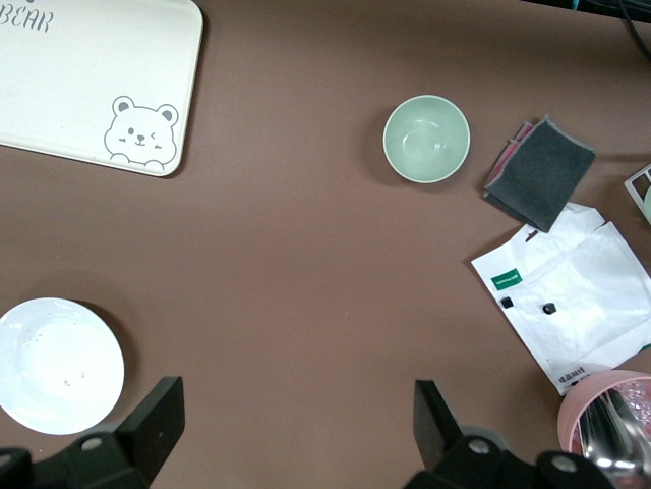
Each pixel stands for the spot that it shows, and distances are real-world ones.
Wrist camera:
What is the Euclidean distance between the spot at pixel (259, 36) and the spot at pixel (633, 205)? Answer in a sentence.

A string stretched from the spot at pixel (259, 36) to the spot at pixel (633, 205) would measure 0.620 m.

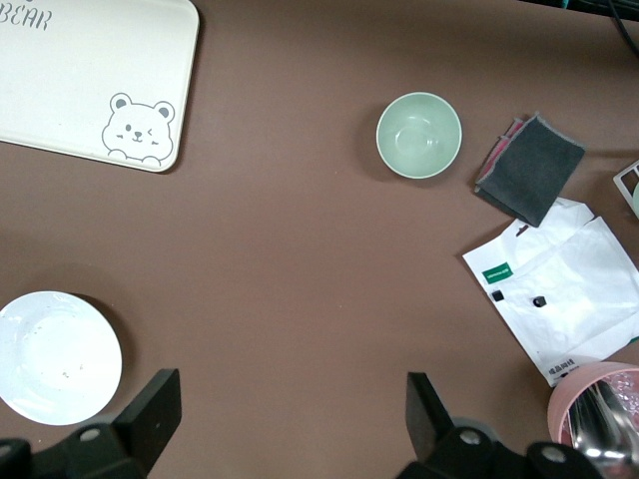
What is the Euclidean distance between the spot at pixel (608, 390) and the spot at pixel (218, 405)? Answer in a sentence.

A string stretched from the spot at pixel (608, 390) to the spot at pixel (218, 405) would measure 0.612 m.

